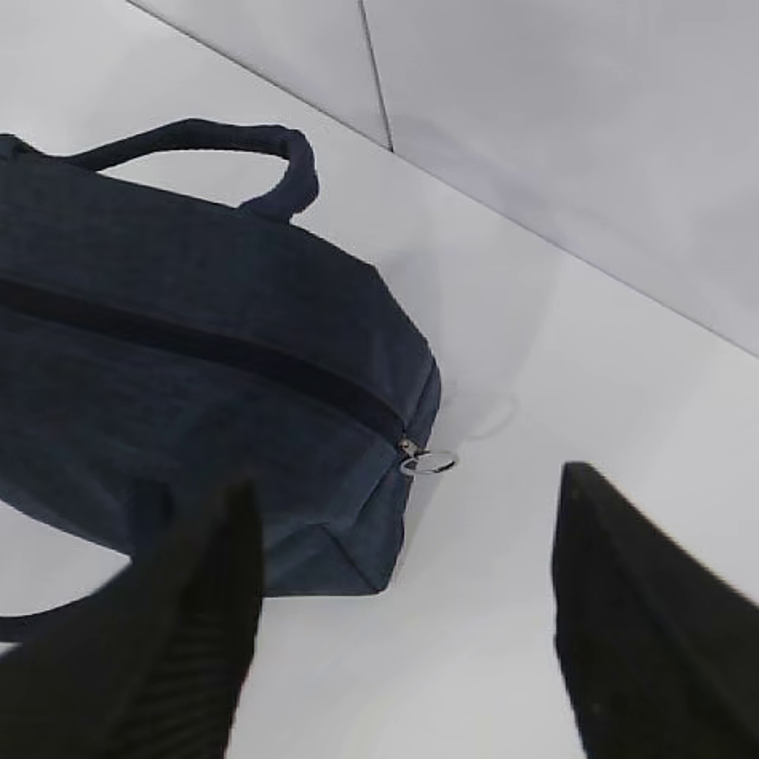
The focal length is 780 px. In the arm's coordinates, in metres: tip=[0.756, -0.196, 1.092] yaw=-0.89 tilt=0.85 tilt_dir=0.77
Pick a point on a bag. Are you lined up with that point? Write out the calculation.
Bag: pixel (106, 336)
Where the gripper would land if lowered straight down: (450, 646)
Gap right in the image ≈ -0.118 m
Gap up in the image ≈ 0.098 m
Image right, in the arm's axes = (cos(yaw), sin(yaw)) = (cos(-0.89), sin(-0.89)) = (0.629, -0.777)
Image up, in the arm's axes = (-sin(yaw), cos(yaw)) = (0.777, 0.629)
Move = gap right × image right + gap up × image up = -0.118 × (0.629, -0.777) + 0.098 × (0.777, 0.629) = (0.002, 0.153) m
Goal = tip + move = (0.756, -0.196) + (0.002, 0.153) = (0.758, -0.043) m
Length of the move = √(0.002² + 0.153²) = 0.153 m
Lined up (within 0.02 m)? 0.153 ≥ 0.02, so no
